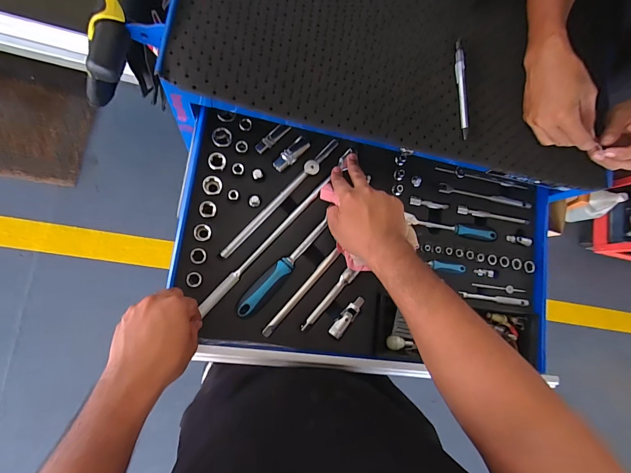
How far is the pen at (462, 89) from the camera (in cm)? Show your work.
Edges: (458, 39), (464, 140)
Physical size across the view ≈ 14.0 cm
Size in pixels = sqrt((464 - 458)^2 + (140 - 39)^2) = 101 px
Focal length ≈ 330 px
Depth = focal length * physical size / size in pixels = 330 * 14.0 / 101 = 45.7 cm
